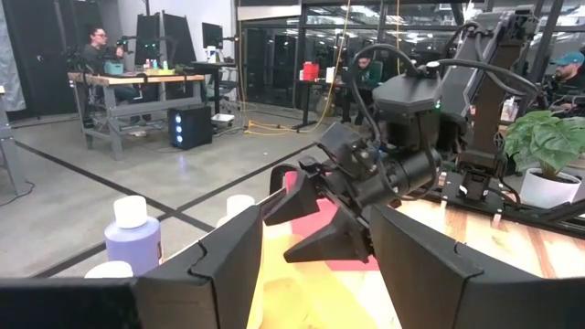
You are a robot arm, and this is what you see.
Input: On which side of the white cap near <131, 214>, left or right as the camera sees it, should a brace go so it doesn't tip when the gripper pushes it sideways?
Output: Left
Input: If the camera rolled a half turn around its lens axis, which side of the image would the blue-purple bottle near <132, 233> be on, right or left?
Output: Right
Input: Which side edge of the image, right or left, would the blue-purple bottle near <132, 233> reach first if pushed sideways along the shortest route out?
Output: Left
